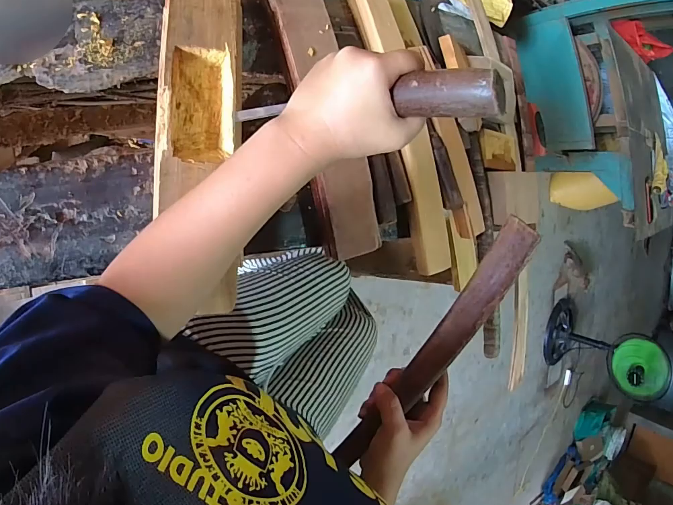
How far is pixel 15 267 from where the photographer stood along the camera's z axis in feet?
1.088

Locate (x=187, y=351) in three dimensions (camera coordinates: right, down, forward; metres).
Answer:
(-0.160, 0.108, 0.418)

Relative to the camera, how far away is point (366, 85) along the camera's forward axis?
272 mm

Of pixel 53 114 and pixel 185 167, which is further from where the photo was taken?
pixel 53 114

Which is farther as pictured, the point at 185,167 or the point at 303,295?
the point at 303,295

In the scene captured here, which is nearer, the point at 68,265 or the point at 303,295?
the point at 68,265

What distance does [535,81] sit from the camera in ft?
4.980

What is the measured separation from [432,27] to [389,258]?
49.2cm

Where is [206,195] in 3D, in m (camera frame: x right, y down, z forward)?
(-0.094, -0.043, 0.291)

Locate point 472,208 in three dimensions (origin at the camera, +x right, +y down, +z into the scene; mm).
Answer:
(212, -69, 610)

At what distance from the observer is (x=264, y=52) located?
1.549 feet

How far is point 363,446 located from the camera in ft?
1.353

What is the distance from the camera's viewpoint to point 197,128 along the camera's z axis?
41.0 cm

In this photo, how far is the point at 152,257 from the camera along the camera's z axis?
0.922 ft

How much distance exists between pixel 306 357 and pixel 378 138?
427 millimetres

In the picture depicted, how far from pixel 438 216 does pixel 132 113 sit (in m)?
0.484

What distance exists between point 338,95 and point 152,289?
196 millimetres

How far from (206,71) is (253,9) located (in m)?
0.127

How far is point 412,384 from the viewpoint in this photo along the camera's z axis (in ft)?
1.278

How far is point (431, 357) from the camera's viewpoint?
38.5 centimetres

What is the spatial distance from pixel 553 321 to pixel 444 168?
2177 mm
